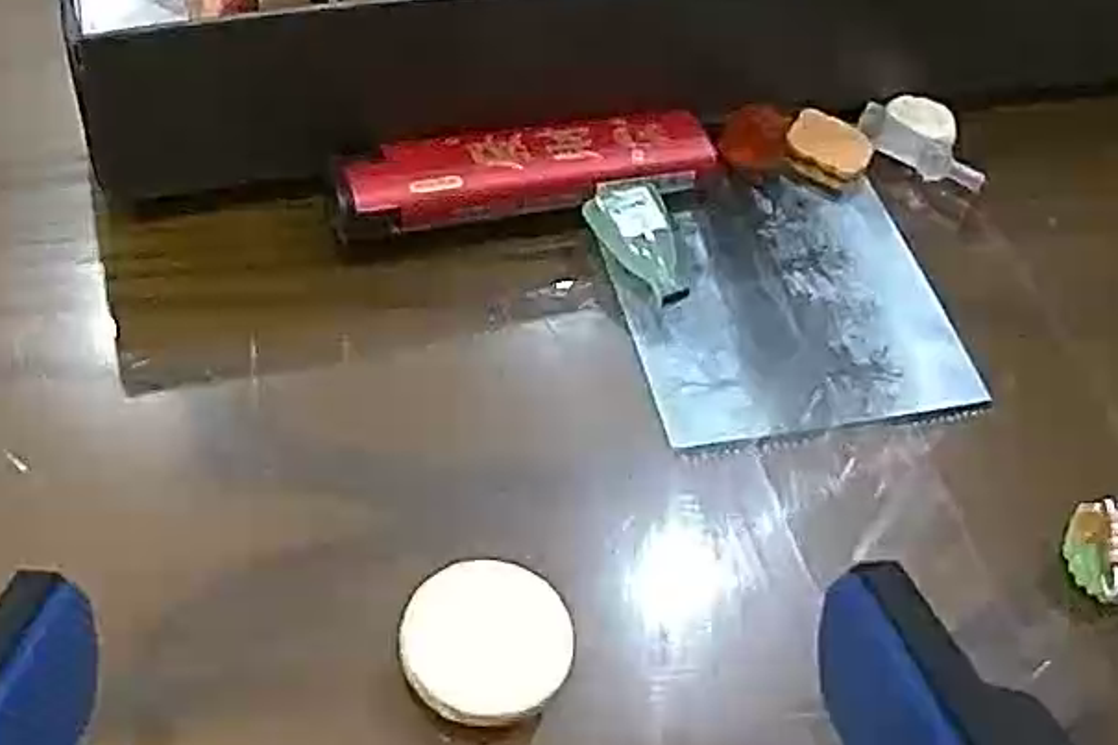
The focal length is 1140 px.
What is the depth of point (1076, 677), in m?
0.167
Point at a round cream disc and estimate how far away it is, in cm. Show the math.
Pixel: (485, 635)
Edges: (400, 643), (573, 643)
Size in pixels = 573 − 400 = 173 px
Real size ≈ 2.4 cm
Depth = focal length × real size ÷ size in pixels = 1140 × 2.4 ÷ 173 = 15.8 cm
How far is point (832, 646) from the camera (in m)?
0.113
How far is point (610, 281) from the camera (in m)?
0.220
